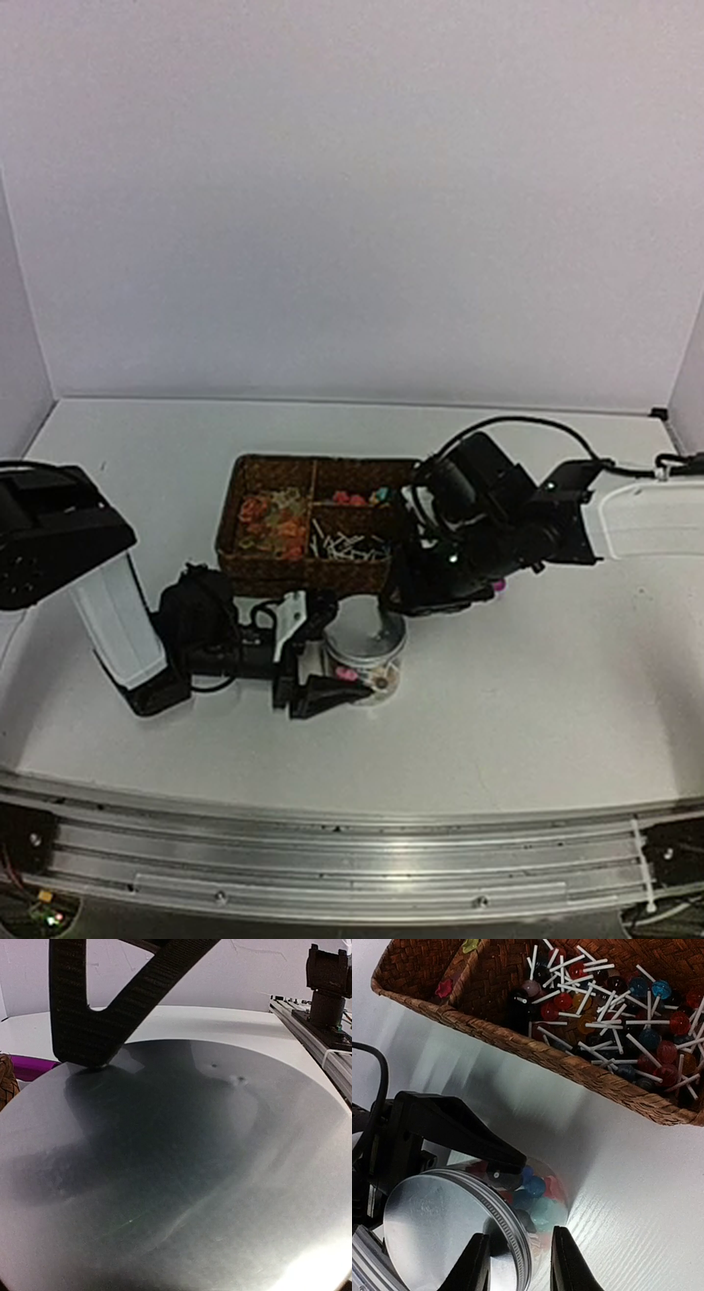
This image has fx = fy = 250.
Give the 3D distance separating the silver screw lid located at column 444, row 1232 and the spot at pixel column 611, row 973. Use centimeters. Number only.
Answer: 19.2
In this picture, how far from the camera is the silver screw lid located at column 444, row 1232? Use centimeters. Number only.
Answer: 10.2
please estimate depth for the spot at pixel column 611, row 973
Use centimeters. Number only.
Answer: 15.5
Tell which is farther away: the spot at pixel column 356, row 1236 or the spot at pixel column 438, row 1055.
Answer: spot at pixel column 356, row 1236
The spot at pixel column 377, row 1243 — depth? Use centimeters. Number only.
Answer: 25.7
